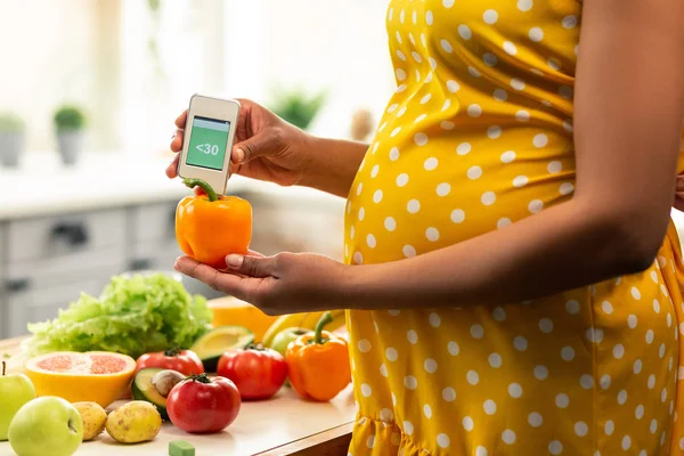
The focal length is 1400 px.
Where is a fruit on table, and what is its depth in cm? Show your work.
Location: (81, 375)
Endpoints: (26, 373), (132, 376)
Span in the image = √((132 - 26)² + (376 - 373)²) = 106 px
Physical span ≈ 11.6 cm
Depth = focal length · physical span / span in the image = 1400 · 11.6 / 106 = 153.2 cm
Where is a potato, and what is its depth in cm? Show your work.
Location: (135, 422)
Endpoints: (106, 426), (161, 417)
Span in the image = √((161 - 106)² + (426 - 417)²) = 56 px
Physical span ≈ 5.7 cm
Depth = focal length · physical span / span in the image = 1400 · 5.7 / 56 = 142.5 cm
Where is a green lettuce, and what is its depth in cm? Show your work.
Location: (127, 319)
Endpoints: (24, 344), (206, 308)
Span in the image = √((206 - 24)² + (344 - 308)²) = 186 px
Physical span ≈ 22.3 cm
Depth = focal length · physical span / span in the image = 1400 · 22.3 / 186 = 167.8 cm
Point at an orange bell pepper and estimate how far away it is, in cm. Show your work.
Location: (212, 225)
Endpoints: (182, 181), (241, 253)
Span in the image = √((241 - 182)² + (253 - 181)²) = 93 px
Physical span ≈ 8.7 cm
Depth = focal length · physical span / span in the image = 1400 · 8.7 / 93 = 131.0 cm
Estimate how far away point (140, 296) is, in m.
1.695
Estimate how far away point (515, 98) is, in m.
1.160
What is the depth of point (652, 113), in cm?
105.8
